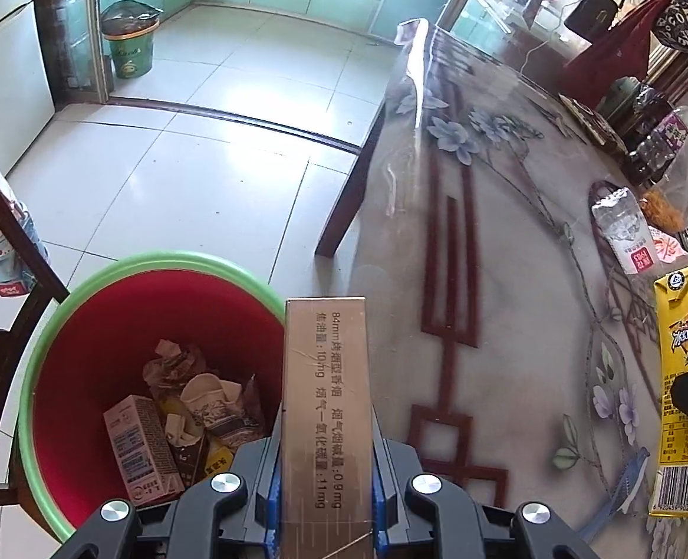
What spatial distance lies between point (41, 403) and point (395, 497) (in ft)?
0.913

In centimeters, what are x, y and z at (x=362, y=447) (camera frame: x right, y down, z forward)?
(0.5, 4.1, 8.2)

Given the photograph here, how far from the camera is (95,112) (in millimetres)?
1176

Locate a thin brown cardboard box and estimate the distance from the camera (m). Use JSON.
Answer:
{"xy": [326, 460], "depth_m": 0.079}

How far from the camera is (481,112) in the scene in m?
0.383

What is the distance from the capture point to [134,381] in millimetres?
347

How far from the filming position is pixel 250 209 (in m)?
1.127

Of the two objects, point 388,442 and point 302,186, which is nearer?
point 388,442

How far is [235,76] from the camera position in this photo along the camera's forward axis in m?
1.494

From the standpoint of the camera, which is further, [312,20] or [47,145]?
[312,20]

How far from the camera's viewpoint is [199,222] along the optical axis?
3.449 ft

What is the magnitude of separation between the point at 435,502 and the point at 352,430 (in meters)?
0.028

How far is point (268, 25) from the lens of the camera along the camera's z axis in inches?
74.53

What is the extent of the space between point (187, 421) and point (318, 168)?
43.78 inches

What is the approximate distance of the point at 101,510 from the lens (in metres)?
0.054

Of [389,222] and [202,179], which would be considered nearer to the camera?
[389,222]

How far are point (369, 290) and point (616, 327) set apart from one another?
0.263 metres

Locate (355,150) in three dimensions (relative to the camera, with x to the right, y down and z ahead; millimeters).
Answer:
(49, -526, 1412)
